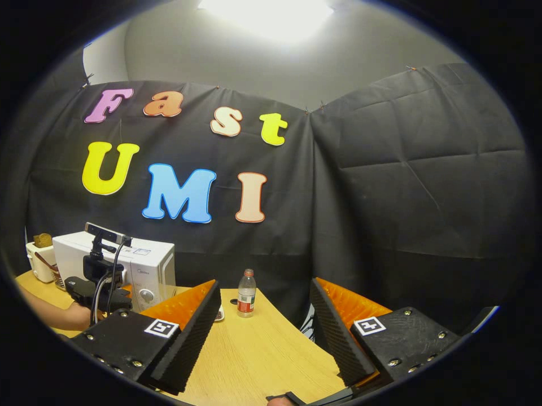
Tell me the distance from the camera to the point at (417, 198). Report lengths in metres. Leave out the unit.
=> 0.447
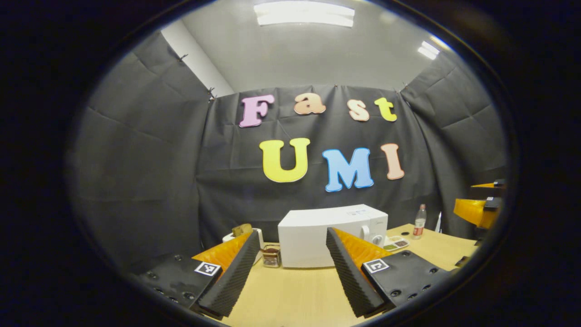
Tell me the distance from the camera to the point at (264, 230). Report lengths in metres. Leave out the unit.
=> 0.884
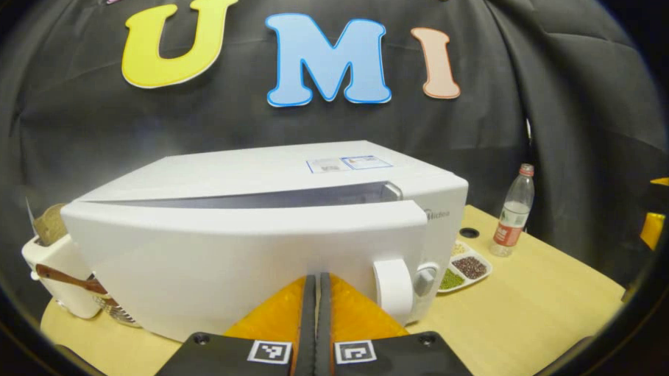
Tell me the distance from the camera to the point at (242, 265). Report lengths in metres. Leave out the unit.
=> 0.150
